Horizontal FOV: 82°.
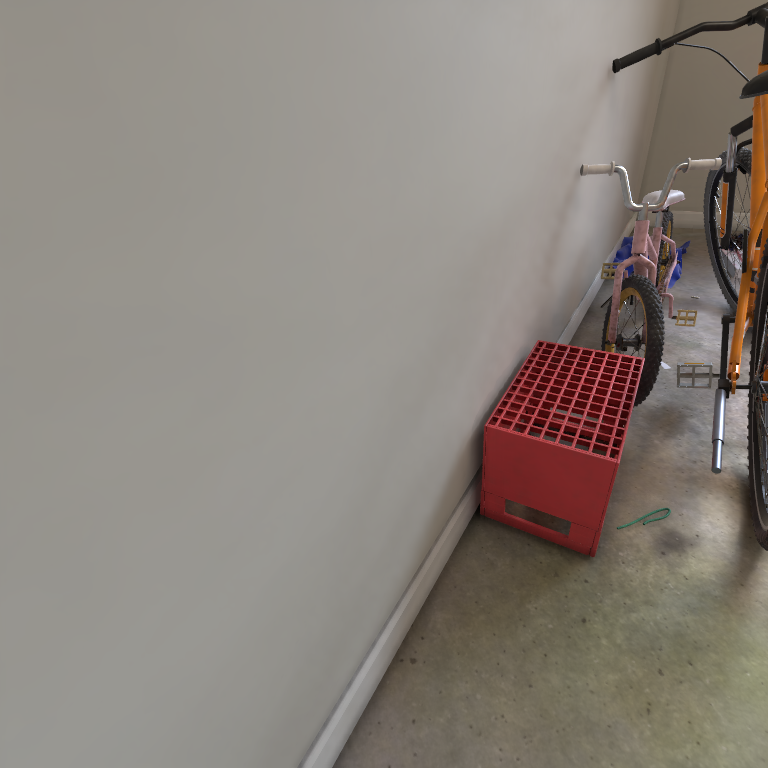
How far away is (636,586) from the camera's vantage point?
92.3 centimetres

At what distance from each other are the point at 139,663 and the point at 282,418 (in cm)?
23.4

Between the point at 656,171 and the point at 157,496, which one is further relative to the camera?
the point at 656,171

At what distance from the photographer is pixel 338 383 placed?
20.05 inches

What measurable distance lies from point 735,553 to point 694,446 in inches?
13.82

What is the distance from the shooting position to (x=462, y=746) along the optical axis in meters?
0.729

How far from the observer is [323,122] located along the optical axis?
39.6cm

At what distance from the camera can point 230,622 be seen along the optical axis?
0.447 metres

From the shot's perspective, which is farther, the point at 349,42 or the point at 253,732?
the point at 253,732

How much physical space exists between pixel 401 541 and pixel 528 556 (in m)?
0.386

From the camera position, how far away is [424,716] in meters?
0.769

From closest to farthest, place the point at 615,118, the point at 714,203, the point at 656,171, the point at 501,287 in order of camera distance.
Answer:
the point at 501,287 < the point at 615,118 < the point at 714,203 < the point at 656,171

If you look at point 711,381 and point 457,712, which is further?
point 711,381

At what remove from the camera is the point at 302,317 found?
43.2cm

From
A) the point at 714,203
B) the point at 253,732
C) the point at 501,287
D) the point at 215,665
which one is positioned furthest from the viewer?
the point at 714,203

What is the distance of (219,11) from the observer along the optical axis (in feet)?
0.965

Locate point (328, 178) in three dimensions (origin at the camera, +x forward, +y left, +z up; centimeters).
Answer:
(41.7, 5.3, 19.5)

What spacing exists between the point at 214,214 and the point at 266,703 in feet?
1.833

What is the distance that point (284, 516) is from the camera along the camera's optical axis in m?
0.482

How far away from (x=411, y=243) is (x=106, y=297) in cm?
38.7

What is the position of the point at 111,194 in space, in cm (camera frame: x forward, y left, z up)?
(26.5, 16.4, 11.4)

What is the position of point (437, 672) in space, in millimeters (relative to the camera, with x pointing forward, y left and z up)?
(824, -100, -540)

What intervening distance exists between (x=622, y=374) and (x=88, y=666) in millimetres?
1128
